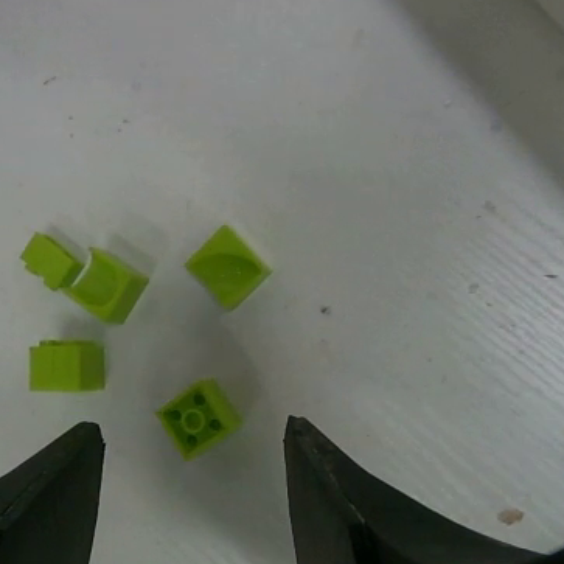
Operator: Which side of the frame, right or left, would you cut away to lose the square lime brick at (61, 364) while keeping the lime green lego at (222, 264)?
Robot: left
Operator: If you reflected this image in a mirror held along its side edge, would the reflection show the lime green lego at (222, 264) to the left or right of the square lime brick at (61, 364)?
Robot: left
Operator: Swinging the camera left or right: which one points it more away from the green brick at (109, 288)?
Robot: right
